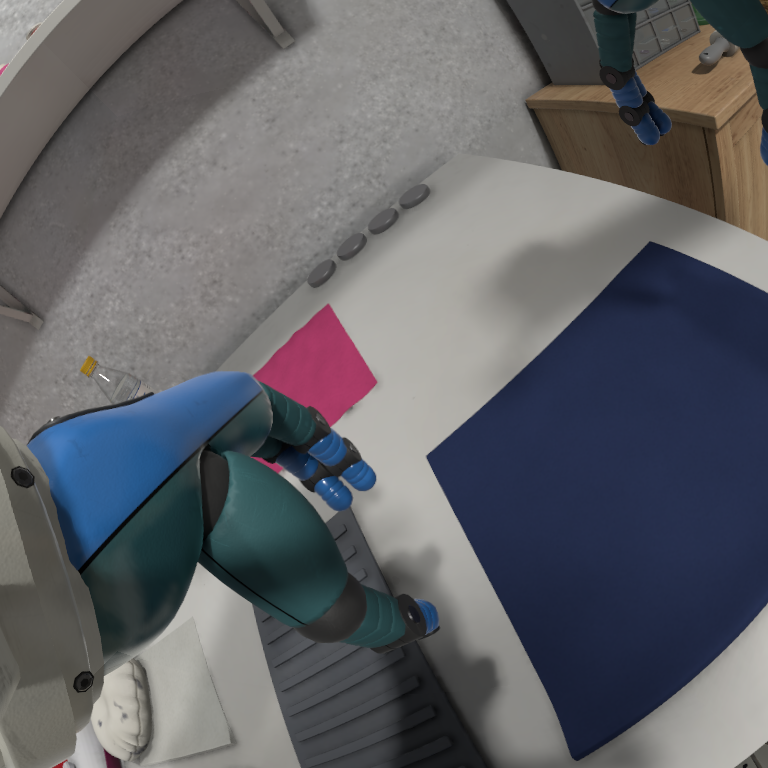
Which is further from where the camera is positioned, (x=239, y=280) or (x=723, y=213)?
(x=239, y=280)

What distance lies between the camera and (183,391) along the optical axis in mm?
93

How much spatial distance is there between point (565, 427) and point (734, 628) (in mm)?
169

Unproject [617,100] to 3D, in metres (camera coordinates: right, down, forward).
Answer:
(0.131, -0.158, 0.154)

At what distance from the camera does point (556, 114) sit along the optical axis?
58.6 cm

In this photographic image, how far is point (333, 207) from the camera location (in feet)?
2.11

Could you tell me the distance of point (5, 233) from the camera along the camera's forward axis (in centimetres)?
42.9

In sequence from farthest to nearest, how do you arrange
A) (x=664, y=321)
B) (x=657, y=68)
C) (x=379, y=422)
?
(x=657, y=68) > (x=379, y=422) > (x=664, y=321)

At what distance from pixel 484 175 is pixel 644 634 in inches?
22.38

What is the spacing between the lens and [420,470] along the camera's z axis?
30.1 centimetres

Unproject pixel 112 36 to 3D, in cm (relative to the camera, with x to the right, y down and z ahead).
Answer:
(-36.6, -46.9, 29.2)

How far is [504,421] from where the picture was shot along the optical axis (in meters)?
0.28

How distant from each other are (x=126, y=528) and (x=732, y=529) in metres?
0.25

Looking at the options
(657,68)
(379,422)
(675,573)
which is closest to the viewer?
(675,573)

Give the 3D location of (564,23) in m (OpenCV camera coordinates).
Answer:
(0.304, -0.606, 0.417)

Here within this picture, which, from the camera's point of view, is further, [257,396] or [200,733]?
[200,733]

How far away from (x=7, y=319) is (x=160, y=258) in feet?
1.17

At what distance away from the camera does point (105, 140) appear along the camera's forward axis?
43.5 cm

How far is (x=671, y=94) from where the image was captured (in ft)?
1.18

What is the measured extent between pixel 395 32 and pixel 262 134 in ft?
0.96

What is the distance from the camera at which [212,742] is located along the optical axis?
0.24m

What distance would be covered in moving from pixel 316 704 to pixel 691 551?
267 mm

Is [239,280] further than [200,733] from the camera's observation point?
Yes
